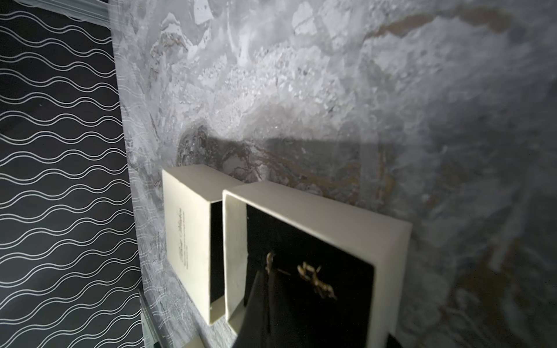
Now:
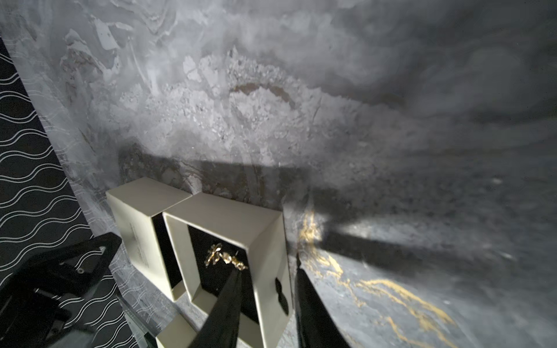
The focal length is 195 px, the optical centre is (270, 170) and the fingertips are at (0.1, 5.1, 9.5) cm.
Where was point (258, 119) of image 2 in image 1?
[414, 73]
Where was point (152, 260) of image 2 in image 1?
[195, 261]
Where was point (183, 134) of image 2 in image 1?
[267, 111]
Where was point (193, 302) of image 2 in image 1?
[229, 323]
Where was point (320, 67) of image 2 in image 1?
out of view
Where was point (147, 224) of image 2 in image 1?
[202, 211]
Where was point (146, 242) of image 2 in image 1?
[194, 236]
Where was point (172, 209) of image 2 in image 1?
[234, 190]
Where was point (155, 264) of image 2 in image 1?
[197, 266]
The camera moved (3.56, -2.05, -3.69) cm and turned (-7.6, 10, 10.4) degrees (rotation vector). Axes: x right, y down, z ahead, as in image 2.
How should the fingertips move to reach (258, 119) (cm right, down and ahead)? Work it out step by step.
Same point in image 1: (414, 73)
Lens distortion: small
Without the rotation = (414, 73) rotated by (7.6, -10, -10.4) degrees = (355, 29)
Disparity in x = 355 − 258 = 97 px
Pixels from centre = 355 − 270 = 85 px
Depth = (focal length × move right − pixels from centre × move ahead) ÷ disparity = (195 × 3.56 − 85 × (-3.69)) ÷ 97 = (694.2 − (-313.65)) ÷ 97 = 1007.85 ÷ 97 = 10.4 cm
Right of the camera ≈ -0.6 cm
Down from the camera ≈ -2.5 cm
Offset = (right, down, depth) − fingertips = (-0.6, -2.5, 10.4) − (0.1, 5.1, 9.5) = (-0.7, -7.6, 0.9) cm
Between the fingers? no
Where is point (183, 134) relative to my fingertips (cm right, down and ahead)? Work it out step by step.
Same point in image 1: (267, 111)
Lens distortion: small
Without the rotation = (267, 111) rotated by (7.6, -10, -10.4) degrees = (218, 85)
Disparity in y = 85 − 134 = -49 px
Pixels from centre = 85 − 170 = -85 px
Depth = (focal length × move down − pixels from centre × move ahead) ÷ disparity = (195 × (-2.05) − (-85) × (-3.69)) ÷ (-49) = (-399.75 − 313.65) ÷ (-49) = -713.4 ÷ (-49) = 14.6 cm
Right of the camera ≈ -6.5 cm
Down from the camera ≈ -2.5 cm
Offset = (right, down, depth) − fingertips = (-6.5, -2.5, 14.6) − (0.1, 5.1, 9.5) = (-6.6, -7.6, 5.1) cm
Between the fingers? no
